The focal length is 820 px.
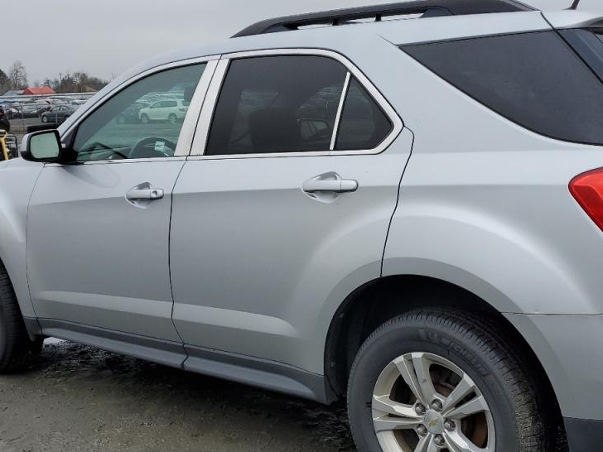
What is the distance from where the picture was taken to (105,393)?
4522 millimetres

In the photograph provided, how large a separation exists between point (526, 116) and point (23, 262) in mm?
2892

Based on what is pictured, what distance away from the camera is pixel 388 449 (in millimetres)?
2991

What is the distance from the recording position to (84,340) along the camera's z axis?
4.28 metres

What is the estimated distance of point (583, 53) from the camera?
8.78ft

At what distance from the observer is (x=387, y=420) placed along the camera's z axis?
9.74ft

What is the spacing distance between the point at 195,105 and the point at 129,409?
1.60 m

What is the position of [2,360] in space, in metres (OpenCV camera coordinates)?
(-1.67, 0.76, 4.75)

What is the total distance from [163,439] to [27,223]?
1414mm

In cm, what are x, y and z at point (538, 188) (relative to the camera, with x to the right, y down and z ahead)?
(74, -12, 253)

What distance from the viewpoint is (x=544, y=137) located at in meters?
2.62

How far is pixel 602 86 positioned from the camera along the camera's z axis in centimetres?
261

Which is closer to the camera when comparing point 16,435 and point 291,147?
point 291,147

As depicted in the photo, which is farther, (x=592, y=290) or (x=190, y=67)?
(x=190, y=67)

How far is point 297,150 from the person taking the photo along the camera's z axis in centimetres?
330

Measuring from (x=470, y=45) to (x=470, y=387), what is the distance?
1.21 metres

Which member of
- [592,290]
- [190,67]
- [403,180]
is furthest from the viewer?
[190,67]

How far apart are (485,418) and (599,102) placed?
1.12 meters

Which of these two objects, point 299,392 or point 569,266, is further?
point 299,392

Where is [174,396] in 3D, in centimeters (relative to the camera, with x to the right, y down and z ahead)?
(-67, 91, 441)

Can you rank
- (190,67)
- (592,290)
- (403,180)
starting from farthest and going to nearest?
(190,67) > (403,180) > (592,290)

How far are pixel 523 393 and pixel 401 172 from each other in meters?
0.87

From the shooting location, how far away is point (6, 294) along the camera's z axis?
464 cm
